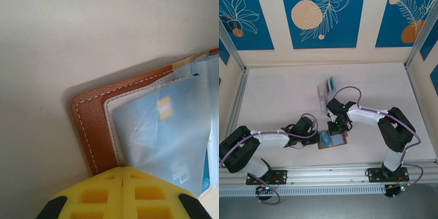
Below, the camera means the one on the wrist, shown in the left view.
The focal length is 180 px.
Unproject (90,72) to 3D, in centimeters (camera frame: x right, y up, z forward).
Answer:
(-0.8, 1.6, 7.7)

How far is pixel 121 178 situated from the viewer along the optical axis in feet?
0.251

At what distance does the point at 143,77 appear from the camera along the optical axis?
87 millimetres

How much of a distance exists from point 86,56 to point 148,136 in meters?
0.048

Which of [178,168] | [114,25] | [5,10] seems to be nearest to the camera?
[5,10]

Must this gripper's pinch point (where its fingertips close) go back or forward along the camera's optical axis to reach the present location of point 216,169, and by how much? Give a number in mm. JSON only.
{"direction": "forward", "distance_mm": 38}

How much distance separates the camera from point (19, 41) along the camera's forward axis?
0.062 metres

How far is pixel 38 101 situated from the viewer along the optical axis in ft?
0.224

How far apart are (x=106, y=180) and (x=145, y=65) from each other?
58 mm

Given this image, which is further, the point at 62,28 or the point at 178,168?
the point at 178,168

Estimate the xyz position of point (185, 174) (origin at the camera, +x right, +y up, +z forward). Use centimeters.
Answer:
(4.7, -4.0, 10.8)

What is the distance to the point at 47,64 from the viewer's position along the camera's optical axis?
0.221 ft

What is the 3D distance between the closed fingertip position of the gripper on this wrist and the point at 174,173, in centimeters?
3.2

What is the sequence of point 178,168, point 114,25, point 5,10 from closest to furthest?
point 5,10
point 114,25
point 178,168

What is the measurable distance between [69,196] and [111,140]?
0.030 metres

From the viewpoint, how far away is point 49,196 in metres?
0.077

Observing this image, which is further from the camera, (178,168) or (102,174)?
(178,168)

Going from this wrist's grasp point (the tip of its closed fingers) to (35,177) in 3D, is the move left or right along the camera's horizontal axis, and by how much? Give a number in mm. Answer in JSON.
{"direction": "left", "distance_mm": 36}

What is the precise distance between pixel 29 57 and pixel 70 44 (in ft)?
0.052

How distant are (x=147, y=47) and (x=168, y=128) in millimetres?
44

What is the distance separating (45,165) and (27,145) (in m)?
0.012

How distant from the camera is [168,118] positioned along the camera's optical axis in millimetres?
94

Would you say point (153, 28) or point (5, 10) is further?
point (153, 28)

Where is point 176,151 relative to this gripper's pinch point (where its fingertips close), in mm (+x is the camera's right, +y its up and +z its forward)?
(32, 11, 8)

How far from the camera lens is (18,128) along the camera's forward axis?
0.218ft

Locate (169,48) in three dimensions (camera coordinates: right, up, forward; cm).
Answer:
(3.3, 3.4, 9.8)

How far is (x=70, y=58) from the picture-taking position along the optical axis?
71 mm
